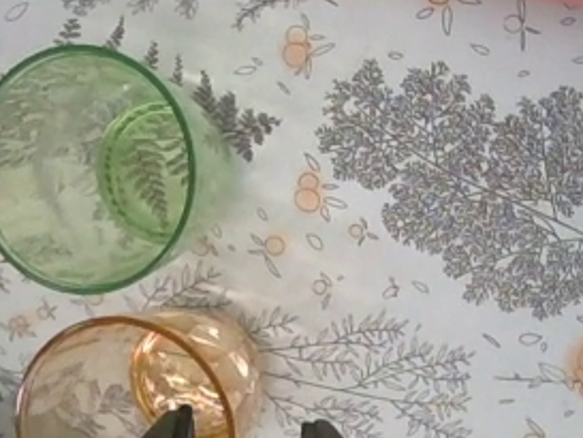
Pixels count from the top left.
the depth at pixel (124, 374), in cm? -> Roughly 36.7 centimetres.
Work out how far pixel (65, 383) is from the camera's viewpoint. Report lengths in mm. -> Pixel (65, 383) sits about 319 millimetres away.
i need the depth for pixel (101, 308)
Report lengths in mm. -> Maybe 384 millimetres.
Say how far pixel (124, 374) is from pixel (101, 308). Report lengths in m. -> ~0.035 metres
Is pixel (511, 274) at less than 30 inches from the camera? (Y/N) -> Y
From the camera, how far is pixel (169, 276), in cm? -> Roughly 37.6 centimetres from the viewpoint.
